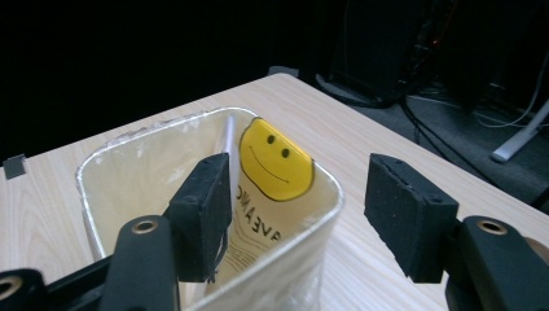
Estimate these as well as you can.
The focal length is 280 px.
the spot at (503, 31) camera distance: 1.31 m
depth to the spot at (380, 101): 1.74 m
closer to camera (the spot at (378, 103) vs the spot at (377, 268)): the spot at (377, 268)
